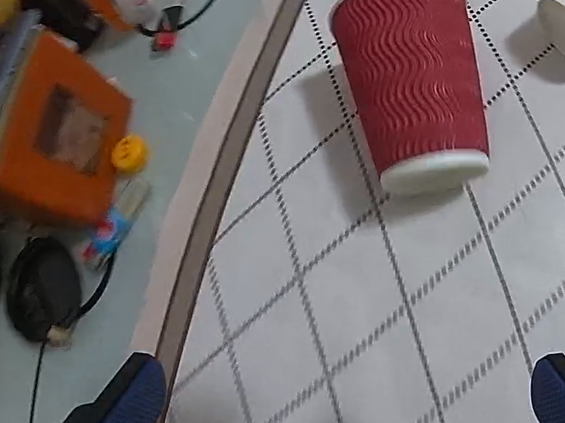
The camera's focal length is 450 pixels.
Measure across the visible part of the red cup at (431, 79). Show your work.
Real size: about 7.1 cm
Opposite edges: (352, 98), (478, 69)
Apparent size = sqrt((478 - 352)^2 + (98 - 69)^2) = 129 px
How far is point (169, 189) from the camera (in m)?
0.315
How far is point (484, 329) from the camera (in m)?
0.242
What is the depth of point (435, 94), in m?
0.214
